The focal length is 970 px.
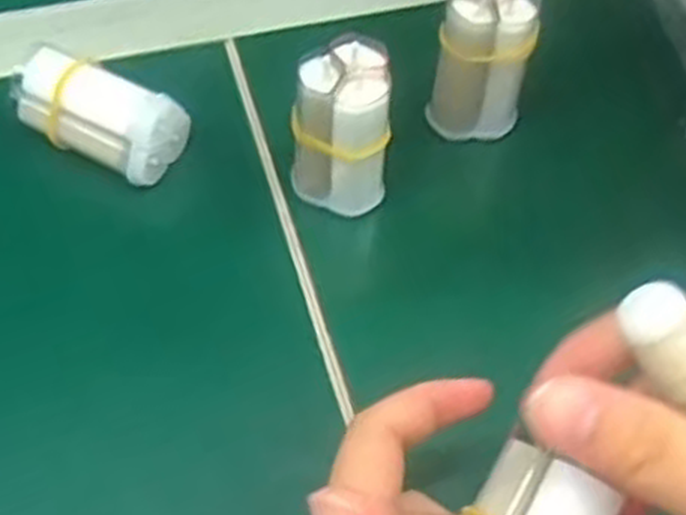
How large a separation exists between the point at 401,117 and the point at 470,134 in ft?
0.11

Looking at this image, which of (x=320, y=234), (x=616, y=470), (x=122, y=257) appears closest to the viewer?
(x=616, y=470)

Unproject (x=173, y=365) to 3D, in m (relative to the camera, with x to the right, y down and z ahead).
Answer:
(-0.062, 0.040, 0.353)

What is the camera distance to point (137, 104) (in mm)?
381

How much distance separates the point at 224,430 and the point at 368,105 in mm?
127

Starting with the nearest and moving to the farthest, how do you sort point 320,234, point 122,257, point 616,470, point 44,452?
point 616,470 < point 44,452 < point 122,257 < point 320,234

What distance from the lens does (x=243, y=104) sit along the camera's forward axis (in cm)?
42.6

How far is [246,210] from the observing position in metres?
0.39

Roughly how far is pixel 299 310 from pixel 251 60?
0.436ft

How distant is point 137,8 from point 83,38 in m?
0.03

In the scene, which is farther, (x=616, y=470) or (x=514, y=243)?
(x=514, y=243)

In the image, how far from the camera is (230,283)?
0.37 m

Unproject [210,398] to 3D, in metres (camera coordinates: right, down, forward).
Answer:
(-0.048, 0.051, 0.347)

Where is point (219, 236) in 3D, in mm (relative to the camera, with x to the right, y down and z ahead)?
(-49, -8, 386)

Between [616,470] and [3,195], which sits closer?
[616,470]

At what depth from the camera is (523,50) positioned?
38.2 cm

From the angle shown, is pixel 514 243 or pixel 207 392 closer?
pixel 207 392

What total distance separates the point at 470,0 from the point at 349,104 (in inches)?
2.67

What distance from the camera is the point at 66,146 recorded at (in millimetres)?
391

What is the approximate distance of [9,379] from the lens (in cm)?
33.9

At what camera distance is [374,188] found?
38.8 cm

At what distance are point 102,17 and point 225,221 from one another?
0.416 ft

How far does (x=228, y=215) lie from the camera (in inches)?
15.38
